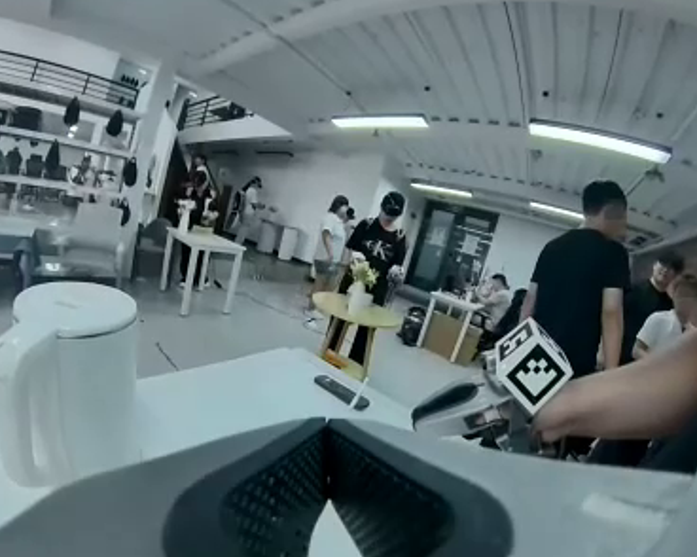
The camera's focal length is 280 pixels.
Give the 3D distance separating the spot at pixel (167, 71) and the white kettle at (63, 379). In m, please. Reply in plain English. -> As the crow flies, the spot at pixel (167, 71) to the white kettle at (63, 379) is 3.90m.
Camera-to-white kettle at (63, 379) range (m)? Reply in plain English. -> The white kettle at (63, 379) lies at roughly 0.17m from the camera.
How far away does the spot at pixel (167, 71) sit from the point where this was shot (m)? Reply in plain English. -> The estimated depth of the spot at pixel (167, 71) from the camera is 2.51m.
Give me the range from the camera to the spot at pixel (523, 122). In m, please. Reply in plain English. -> The distance from the camera to the spot at pixel (523, 122) is 2.60m.
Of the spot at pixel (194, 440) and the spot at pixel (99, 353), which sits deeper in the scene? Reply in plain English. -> For the spot at pixel (194, 440) versus the spot at pixel (99, 353), the deeper object is the spot at pixel (194, 440).
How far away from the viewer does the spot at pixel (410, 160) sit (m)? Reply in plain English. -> The depth of the spot at pixel (410, 160) is 4.82m.
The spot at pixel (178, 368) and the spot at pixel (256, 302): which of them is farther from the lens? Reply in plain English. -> Of the spot at pixel (178, 368) and the spot at pixel (256, 302), the one farther from the camera is the spot at pixel (256, 302).
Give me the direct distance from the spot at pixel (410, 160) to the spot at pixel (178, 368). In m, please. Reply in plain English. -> The distance of the spot at pixel (410, 160) from the spot at pixel (178, 368) is about 4.70m.
